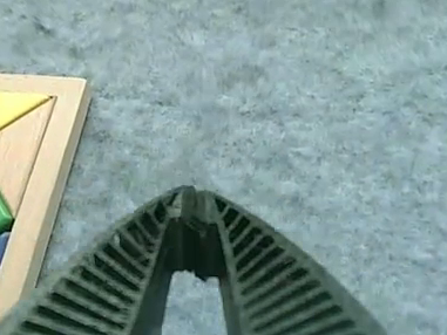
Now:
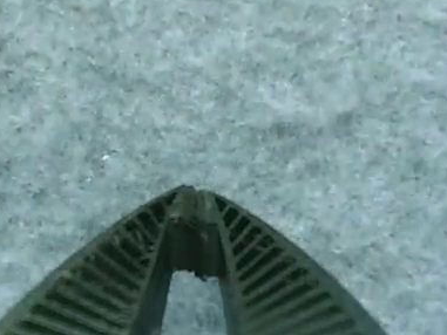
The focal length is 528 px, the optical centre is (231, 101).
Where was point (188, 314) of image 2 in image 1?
out of view
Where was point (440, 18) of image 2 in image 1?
[423, 259]
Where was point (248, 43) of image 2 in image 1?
hidden
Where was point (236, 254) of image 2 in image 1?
on the gripper
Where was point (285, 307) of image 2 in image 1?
on the gripper
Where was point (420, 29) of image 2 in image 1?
[407, 268]
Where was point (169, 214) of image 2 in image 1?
on the gripper
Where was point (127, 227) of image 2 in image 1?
on the gripper
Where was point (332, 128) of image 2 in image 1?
out of view
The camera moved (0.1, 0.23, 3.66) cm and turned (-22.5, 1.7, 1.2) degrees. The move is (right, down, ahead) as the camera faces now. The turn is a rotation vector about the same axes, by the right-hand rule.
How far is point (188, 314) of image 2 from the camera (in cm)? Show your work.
Match in image 1: out of view, so can't triangulate
Depth by eye: about 13.3 cm
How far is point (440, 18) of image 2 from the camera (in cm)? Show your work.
Match in image 1: (423, 259)
Lens distortion: small
Corrected for the turn = (423, 259) rotated by (22.5, -1.7, -1.2) degrees = (400, 43)
Parallax in x = 400 - 440 = -40 px
Pixels from centre = 400 - 231 = 169 px
Depth = (focal length * move right - pixels from centre * move ahead) / parallax = (528 * 0.1 - 169 * 3.66) / (-40) = (52.8 - 618.54) / (-40) = -565.74 / (-40) = 14.1 cm
